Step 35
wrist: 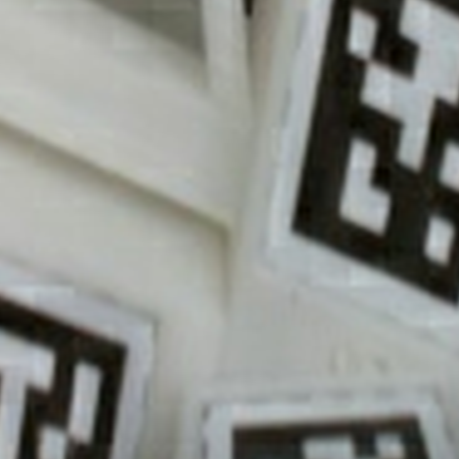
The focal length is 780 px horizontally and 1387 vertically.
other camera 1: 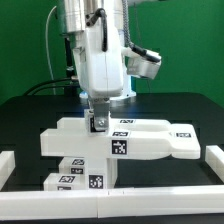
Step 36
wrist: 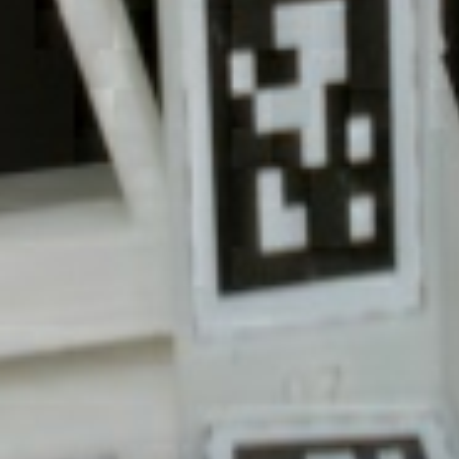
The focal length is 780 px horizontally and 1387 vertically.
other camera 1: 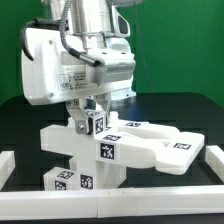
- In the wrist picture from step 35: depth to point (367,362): 115mm
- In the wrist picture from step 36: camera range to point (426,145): 86mm
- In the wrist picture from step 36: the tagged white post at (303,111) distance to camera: 85mm
